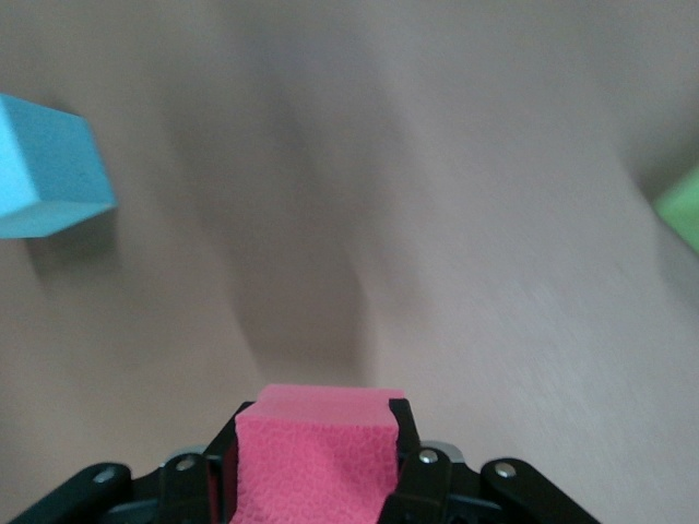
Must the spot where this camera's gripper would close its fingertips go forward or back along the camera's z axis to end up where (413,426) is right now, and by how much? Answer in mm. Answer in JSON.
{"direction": "back", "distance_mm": 28}

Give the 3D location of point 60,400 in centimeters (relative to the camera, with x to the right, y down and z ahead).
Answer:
(-20.2, 9.5, 29.0)

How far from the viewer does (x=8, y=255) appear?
0.941 ft

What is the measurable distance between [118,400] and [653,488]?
0.326 m

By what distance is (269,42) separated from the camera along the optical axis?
0.793 feet

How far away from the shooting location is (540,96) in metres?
0.219

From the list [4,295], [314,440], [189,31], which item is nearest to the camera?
[314,440]

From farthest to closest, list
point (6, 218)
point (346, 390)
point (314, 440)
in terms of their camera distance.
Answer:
point (6, 218) → point (346, 390) → point (314, 440)

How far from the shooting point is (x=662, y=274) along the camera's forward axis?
0.710ft

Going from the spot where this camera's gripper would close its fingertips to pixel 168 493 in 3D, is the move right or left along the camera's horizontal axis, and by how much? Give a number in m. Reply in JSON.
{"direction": "left", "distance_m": 0.031}

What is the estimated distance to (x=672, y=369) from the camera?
22.0 cm

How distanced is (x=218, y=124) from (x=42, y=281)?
0.540ft

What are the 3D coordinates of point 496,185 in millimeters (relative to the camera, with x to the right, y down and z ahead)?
(78, -42, 227)

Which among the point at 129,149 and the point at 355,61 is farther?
the point at 129,149

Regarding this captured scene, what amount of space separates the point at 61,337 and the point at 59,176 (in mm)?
119

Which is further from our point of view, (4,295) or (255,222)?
(4,295)

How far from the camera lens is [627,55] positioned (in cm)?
21.0

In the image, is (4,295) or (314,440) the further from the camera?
(4,295)

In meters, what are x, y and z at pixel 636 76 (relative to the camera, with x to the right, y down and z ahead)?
(0.143, -0.094, 0.210)

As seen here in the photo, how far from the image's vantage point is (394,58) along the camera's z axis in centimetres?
23.0

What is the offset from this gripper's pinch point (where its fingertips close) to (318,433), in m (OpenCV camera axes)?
(0.001, -0.009, -0.039)

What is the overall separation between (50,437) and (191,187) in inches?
8.14

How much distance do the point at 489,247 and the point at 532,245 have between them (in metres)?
0.022

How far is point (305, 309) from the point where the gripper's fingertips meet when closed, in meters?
0.095

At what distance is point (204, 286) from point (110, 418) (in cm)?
11.8

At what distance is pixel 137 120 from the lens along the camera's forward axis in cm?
26.1

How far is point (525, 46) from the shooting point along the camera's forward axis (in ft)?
0.715
